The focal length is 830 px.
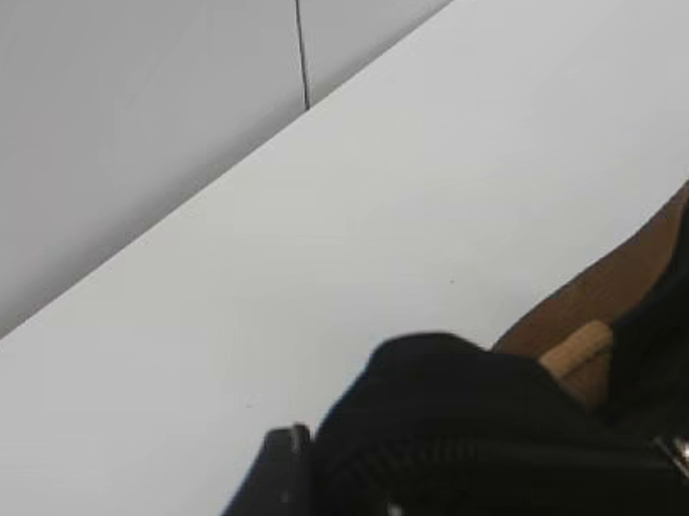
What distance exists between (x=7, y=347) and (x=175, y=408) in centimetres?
9.1

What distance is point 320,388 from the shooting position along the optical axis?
382 millimetres

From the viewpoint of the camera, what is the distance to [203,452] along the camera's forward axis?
35.8cm

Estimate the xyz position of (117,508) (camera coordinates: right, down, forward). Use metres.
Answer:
(-0.094, 0.103, 0.339)

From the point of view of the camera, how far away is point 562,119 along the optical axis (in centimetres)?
52.5

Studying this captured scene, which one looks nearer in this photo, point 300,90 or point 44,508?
point 44,508

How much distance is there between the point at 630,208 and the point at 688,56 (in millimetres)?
165

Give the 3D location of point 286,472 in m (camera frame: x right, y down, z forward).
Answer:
(-0.007, 0.026, 0.101)

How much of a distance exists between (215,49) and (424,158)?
139mm

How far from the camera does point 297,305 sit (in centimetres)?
41.7

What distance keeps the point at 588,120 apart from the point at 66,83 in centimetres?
30.9

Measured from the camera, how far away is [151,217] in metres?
0.502

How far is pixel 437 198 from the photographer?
474 mm

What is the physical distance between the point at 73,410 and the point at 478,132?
0.291m

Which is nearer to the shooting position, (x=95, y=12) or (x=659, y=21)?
(x=95, y=12)

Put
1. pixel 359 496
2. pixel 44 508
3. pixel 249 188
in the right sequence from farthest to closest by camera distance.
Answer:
pixel 249 188
pixel 44 508
pixel 359 496

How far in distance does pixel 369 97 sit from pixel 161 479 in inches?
11.56

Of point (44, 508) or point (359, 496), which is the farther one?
point (44, 508)

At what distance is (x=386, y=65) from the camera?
57.0 cm

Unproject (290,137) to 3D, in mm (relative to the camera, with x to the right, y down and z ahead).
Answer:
(-34, -74, 514)

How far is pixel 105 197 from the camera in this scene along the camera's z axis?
468 mm

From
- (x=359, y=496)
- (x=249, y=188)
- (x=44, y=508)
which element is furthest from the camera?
(x=249, y=188)

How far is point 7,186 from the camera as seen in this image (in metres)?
0.417
